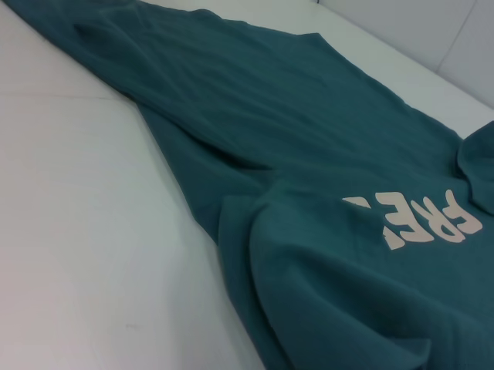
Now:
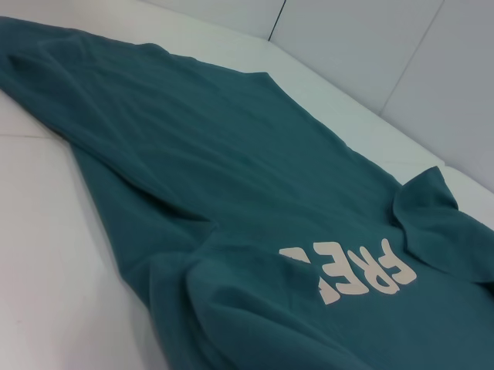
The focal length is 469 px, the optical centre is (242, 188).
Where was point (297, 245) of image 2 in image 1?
[359, 195]
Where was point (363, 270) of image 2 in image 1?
[427, 220]
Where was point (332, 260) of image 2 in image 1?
[395, 210]
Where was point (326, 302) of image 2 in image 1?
[392, 248]
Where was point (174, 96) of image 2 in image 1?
[228, 59]
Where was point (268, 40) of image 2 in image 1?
[318, 2]
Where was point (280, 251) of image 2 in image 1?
[343, 199]
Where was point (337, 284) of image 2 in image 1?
[401, 232]
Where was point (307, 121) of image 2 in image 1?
[362, 79]
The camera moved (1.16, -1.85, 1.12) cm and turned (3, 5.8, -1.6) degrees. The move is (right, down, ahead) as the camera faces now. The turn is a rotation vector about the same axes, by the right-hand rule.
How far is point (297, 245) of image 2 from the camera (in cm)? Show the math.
In image 1: (359, 195)
Lens distortion: small
With the camera's turn undone = (359, 195) rotated by (-3, -5.8, 1.6) degrees = (309, 222)
Disparity in y = 222 - 245 = -23 px
Pixels from centre = 222 - 188 = 34 px
Depth = (focal length · move down - pixels from centre · move ahead) / disparity = (469 · (-1.85) - 34 · 1.12) / (-23) = (-867.65 - 38.08) / (-23) = -905.73 / (-23) = 39.4 cm
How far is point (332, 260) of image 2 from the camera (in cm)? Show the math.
In image 1: (395, 210)
Lens distortion: small
With the camera's turn undone = (395, 210) rotated by (-3, -5.8, 1.6) degrees = (343, 237)
Disparity in y = 237 - 260 = -23 px
Pixels from centre = 237 - 188 = 49 px
Depth = (focal length · move down - pixels from centre · move ahead) / disparity = (469 · (-1.85) - 49 · 1.12) / (-23) = (-867.65 - 54.88) / (-23) = -922.53 / (-23) = 40.1 cm
